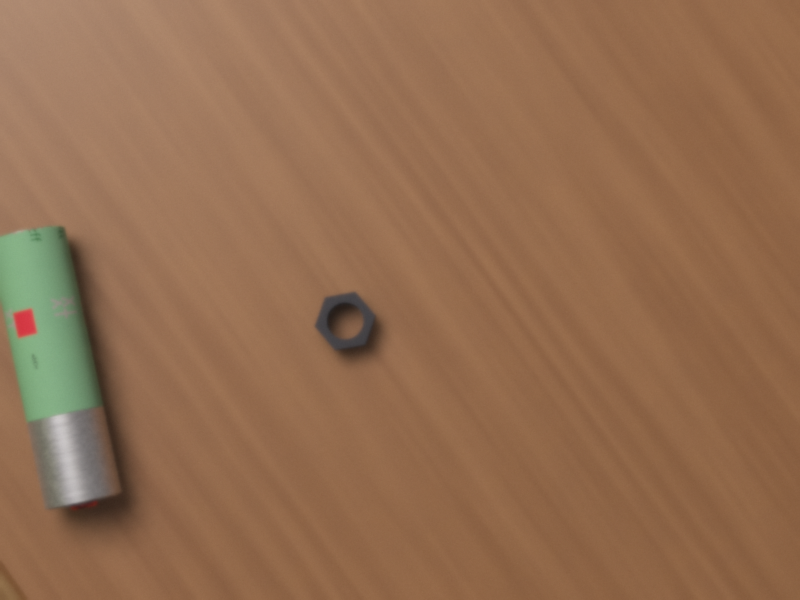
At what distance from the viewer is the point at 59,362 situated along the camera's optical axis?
499 millimetres

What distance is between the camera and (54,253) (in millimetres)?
503

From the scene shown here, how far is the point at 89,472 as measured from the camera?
19.62 inches

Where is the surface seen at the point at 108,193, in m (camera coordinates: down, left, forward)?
(-0.026, 0.070, 0.519)

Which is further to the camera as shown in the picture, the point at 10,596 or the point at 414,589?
the point at 10,596

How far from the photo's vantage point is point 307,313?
1.697ft

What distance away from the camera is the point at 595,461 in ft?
1.690

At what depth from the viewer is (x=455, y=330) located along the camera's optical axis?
517 millimetres

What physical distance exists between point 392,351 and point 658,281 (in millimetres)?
66

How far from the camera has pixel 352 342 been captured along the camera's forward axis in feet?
1.673

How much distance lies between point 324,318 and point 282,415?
0.026 m

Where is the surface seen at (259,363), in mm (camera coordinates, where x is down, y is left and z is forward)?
(15, 34, 517)

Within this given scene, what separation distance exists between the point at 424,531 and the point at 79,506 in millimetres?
82

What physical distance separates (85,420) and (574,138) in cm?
13.5

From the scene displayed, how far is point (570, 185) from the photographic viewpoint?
1.701ft

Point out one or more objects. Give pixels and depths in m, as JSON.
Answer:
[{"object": "battery", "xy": [55, 369], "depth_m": 0.499}]
